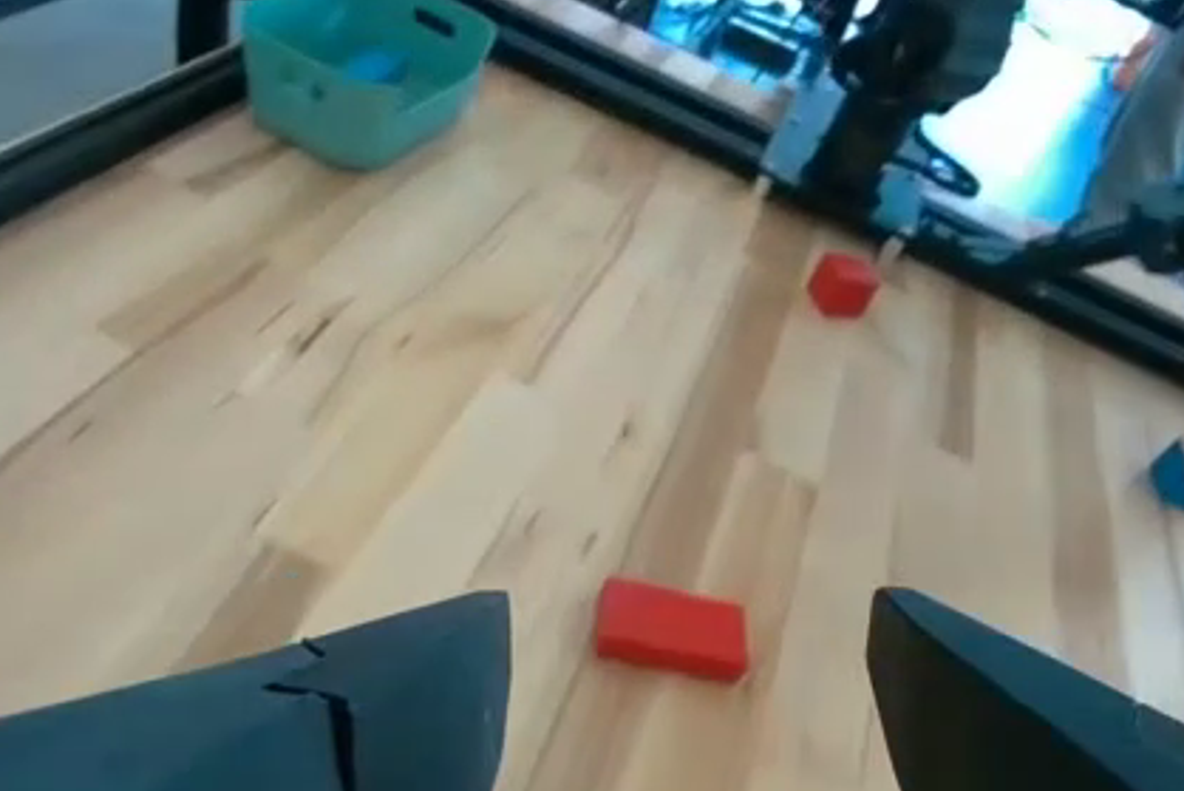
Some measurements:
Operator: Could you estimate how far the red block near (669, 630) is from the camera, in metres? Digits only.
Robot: 0.369
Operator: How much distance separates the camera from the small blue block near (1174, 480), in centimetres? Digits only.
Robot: 58.6
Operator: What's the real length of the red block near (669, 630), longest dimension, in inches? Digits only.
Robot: 2.4
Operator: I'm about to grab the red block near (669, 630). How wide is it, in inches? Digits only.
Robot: 1.2
